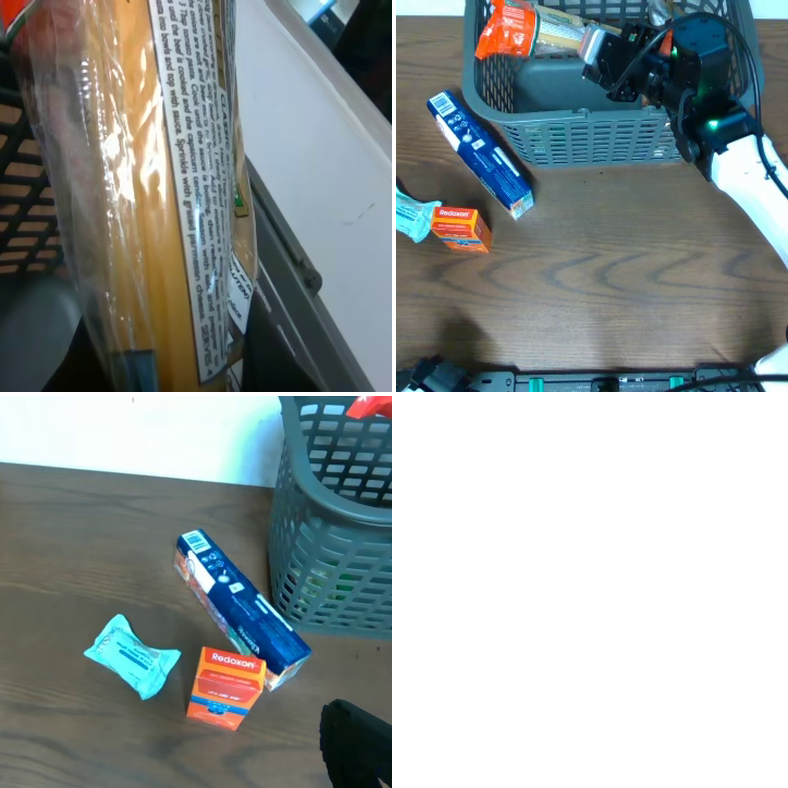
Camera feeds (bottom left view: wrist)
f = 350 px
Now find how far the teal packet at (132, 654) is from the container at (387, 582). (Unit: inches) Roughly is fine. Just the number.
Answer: 13
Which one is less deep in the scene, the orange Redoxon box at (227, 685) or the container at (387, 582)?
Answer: orange Redoxon box
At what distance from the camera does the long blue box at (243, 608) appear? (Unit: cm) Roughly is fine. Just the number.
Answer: 51
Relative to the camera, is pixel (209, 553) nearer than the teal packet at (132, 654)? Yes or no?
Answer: no
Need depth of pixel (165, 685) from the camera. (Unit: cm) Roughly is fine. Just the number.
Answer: 51
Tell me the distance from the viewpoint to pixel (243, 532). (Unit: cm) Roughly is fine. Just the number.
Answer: 70
